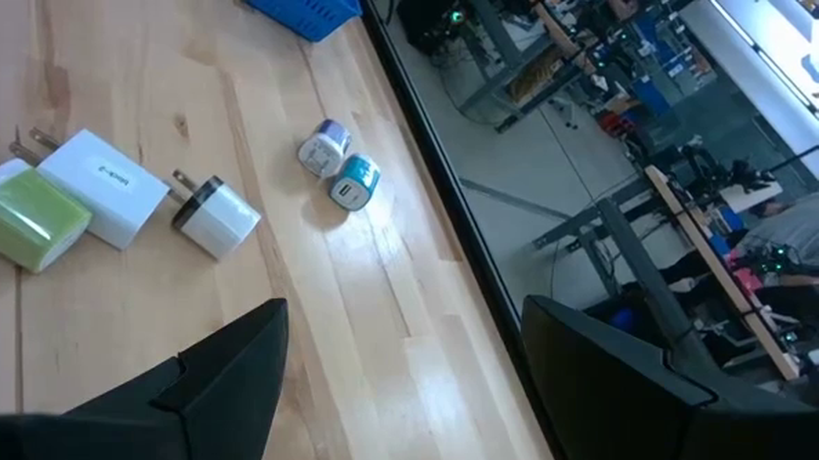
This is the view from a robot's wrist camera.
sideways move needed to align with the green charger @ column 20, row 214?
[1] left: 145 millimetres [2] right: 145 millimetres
[1]
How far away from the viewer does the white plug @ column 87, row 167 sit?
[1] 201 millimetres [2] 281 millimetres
[1]
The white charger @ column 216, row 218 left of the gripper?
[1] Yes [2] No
[1]
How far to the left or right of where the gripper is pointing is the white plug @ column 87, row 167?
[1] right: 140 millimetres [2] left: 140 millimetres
[2]
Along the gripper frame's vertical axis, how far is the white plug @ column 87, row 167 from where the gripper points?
up: 18 millimetres
